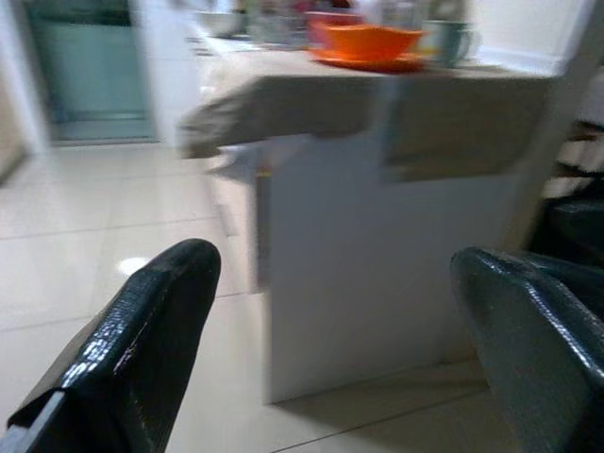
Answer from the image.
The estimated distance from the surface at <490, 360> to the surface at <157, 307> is 0.07 m.
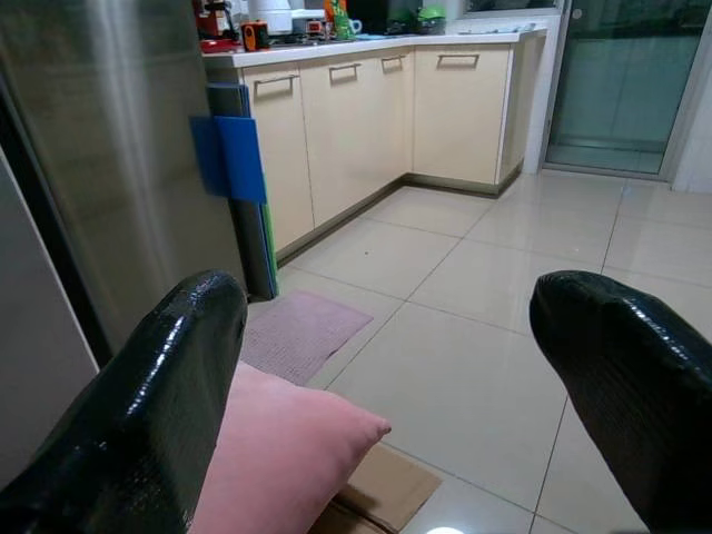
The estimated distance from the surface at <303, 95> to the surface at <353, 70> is 0.30 m.
